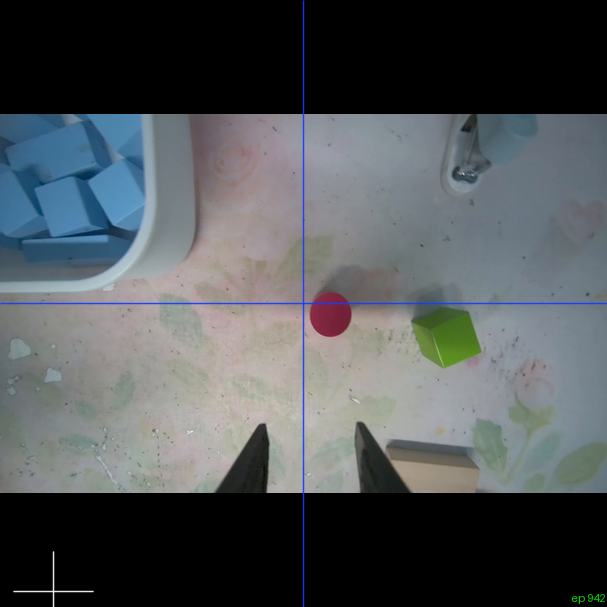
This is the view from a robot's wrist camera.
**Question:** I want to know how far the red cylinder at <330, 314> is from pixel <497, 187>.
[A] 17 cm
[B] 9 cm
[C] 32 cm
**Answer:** [A] 17 cm

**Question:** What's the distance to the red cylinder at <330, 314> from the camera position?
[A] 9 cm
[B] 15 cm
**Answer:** [B] 15 cm

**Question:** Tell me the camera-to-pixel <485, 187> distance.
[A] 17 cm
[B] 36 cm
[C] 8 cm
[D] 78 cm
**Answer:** [A] 17 cm

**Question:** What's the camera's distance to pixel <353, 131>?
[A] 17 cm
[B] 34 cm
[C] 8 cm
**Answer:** [A] 17 cm

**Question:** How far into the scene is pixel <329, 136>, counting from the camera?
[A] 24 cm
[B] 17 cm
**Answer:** [B] 17 cm

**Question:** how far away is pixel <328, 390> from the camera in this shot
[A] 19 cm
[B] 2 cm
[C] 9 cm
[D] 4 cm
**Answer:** [A] 19 cm

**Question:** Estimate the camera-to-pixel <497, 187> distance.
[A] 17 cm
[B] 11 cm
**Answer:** [A] 17 cm

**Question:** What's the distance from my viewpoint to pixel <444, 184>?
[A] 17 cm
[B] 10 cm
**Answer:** [A] 17 cm

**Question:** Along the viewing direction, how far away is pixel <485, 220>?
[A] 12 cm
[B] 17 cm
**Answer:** [B] 17 cm

